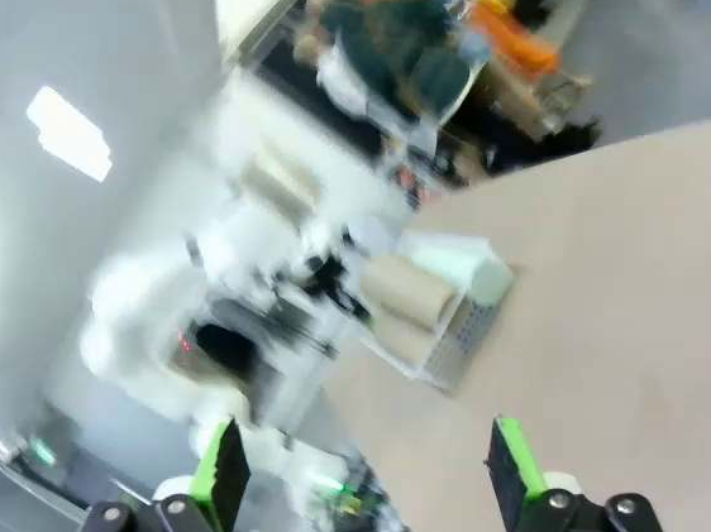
Question: Distance from camera: which is greater, pixel column 401, row 453 or pixel column 244, row 370?
Answer: pixel column 244, row 370

Question: i need the depth for pixel column 310, row 37
Answer: 243 cm

Question: camera to the basket at column 449, row 340 distance pls
Answer: 60 cm

Question: Would pixel column 39, row 392 be more than 200 cm from the camera in this shot?
Answer: yep

Question: Camera-to-pixel column 139, row 470 range?
Answer: 395 cm

Question: Relative to the camera, is pixel column 9, row 482 farther off than pixel column 462, row 80?
Answer: yep

